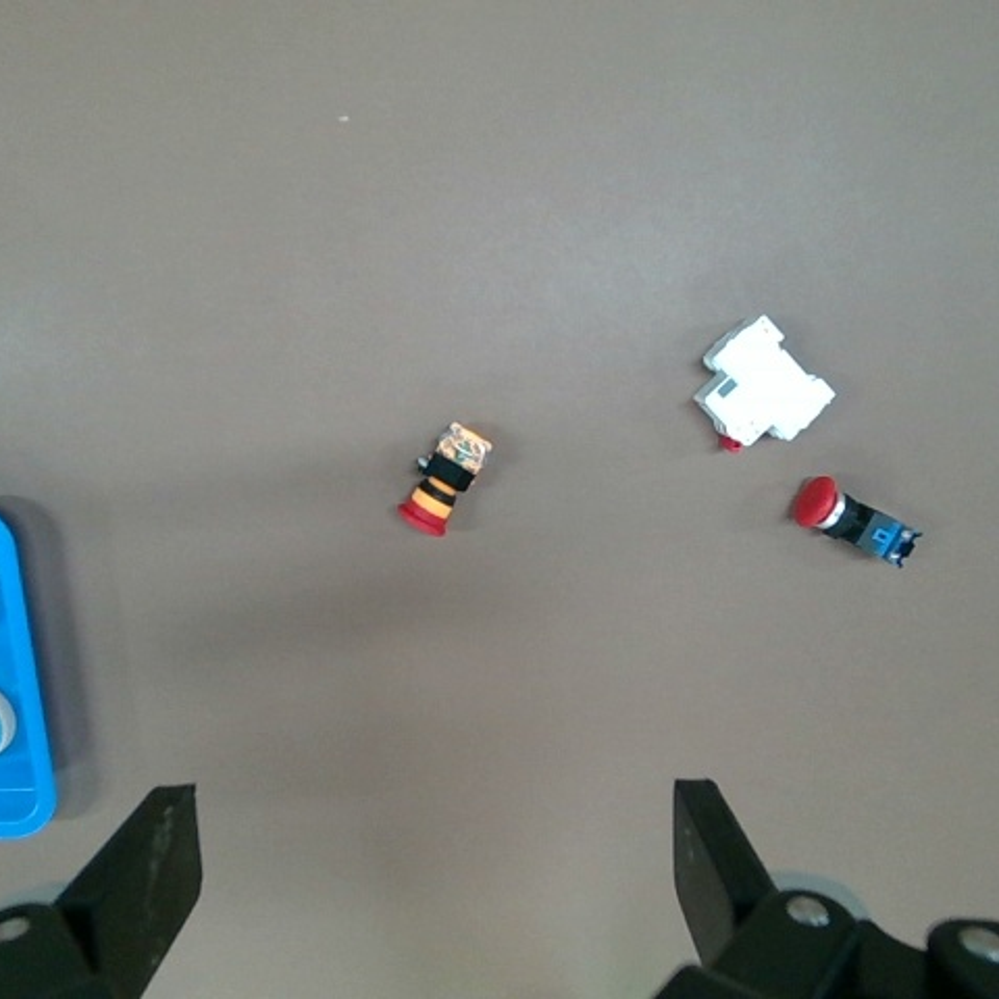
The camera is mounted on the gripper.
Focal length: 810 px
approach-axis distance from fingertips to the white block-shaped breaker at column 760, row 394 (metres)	0.380
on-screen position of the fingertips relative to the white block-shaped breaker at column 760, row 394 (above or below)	below
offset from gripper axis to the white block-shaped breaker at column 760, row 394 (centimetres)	right: 19.4; up: 8.8
